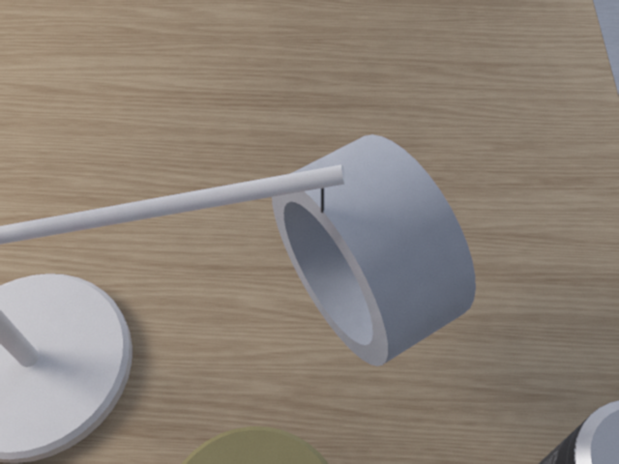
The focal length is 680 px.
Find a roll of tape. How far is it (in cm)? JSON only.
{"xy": [381, 249], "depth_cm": 27.8}
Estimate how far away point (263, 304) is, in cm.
43.9
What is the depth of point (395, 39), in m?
0.570
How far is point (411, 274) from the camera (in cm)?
28.2
